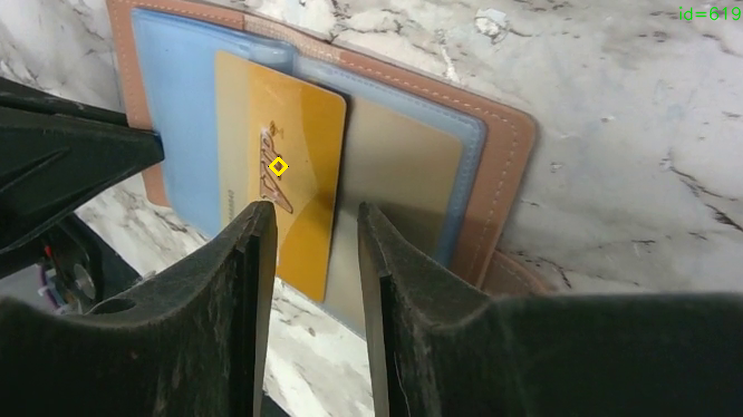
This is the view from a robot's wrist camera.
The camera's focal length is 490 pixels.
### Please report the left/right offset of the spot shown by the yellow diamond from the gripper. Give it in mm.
left by 14 mm

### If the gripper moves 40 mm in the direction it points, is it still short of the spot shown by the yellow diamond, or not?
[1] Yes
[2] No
2

